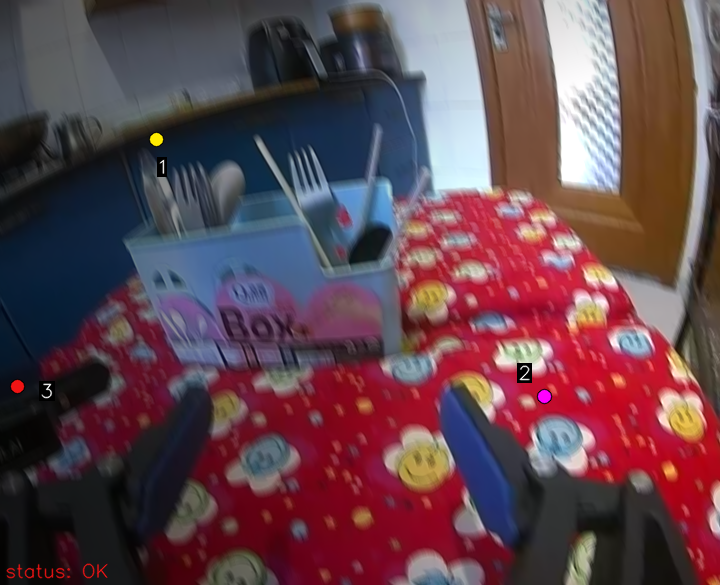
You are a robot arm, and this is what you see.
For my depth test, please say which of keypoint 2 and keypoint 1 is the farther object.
keypoint 1
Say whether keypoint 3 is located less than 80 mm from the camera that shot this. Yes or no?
no
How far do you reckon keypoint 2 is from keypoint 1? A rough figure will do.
835 mm
